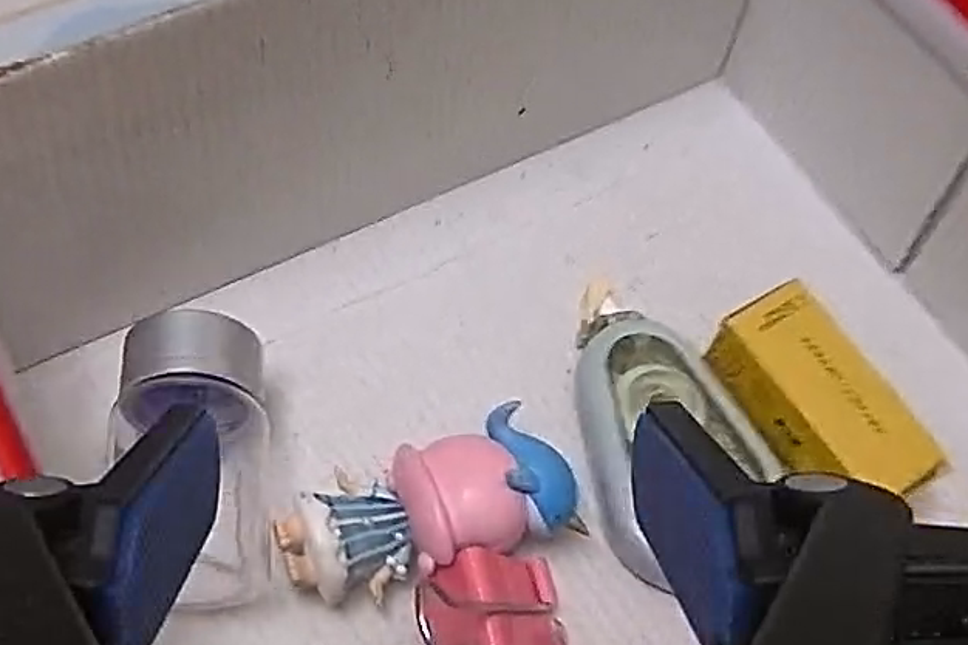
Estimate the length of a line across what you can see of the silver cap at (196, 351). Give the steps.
True size ~ 3.6 cm
Endpoints: (124, 346), (263, 356)
Size in the image = sqrt((263 - 124)**2 + (356 - 346)**2) = 139 px
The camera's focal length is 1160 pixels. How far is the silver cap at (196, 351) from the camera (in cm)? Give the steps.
Depth = focal length * true size / size in the image = 1160 * 3.6 / 139 = 30.0 cm
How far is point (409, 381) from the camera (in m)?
0.336
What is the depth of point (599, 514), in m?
0.313
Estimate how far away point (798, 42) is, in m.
0.383
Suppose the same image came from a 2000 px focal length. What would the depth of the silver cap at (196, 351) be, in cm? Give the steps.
Depth = focal length * true size / size in the image = 2000 * 3.6 / 139 = 51.8 cm
